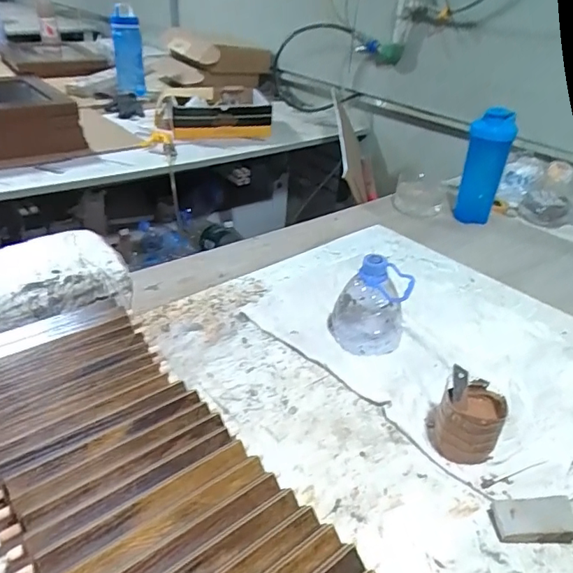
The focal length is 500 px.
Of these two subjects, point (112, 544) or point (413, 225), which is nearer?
point (112, 544)

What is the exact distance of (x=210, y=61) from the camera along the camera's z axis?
178.9 centimetres

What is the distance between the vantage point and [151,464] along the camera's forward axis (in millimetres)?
452

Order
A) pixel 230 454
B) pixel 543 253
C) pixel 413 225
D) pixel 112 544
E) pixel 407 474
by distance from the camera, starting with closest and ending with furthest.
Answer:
pixel 112 544 → pixel 230 454 → pixel 407 474 → pixel 543 253 → pixel 413 225

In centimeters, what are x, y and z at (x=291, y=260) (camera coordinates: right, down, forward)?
(0.8, -4.5, 89.7)

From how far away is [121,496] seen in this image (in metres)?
0.423

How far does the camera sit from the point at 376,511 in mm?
489

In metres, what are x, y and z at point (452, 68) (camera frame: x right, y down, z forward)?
(0.445, -0.586, 1.352)

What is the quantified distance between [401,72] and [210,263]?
0.902 metres

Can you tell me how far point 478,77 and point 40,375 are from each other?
52.14 inches

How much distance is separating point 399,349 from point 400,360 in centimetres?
2.0

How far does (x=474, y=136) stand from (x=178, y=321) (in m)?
0.644

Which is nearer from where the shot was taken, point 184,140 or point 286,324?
point 286,324

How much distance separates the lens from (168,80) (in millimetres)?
2067

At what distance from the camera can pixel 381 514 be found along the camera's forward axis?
486 millimetres

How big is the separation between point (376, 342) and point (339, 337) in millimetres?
53

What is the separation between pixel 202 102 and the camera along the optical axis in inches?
58.42

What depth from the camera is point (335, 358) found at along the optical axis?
2.221 feet

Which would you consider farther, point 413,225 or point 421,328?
point 413,225

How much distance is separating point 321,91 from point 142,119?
70.8 cm

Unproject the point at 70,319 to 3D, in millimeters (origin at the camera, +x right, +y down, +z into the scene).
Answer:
(-276, 42, 643)

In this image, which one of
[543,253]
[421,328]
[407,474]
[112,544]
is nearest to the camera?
[112,544]

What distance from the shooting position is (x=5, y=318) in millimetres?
608
